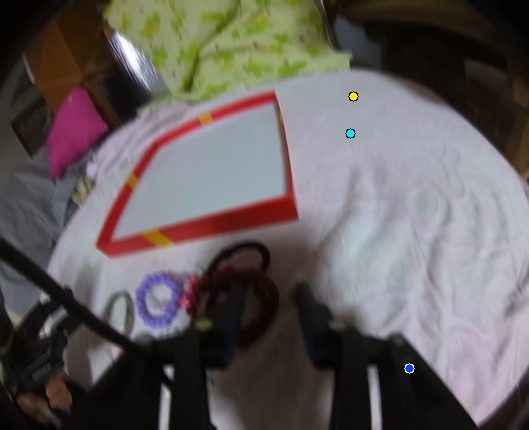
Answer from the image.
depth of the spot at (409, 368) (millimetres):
50
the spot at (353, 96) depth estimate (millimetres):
281
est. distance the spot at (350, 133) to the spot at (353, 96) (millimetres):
144
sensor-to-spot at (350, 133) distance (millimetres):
220
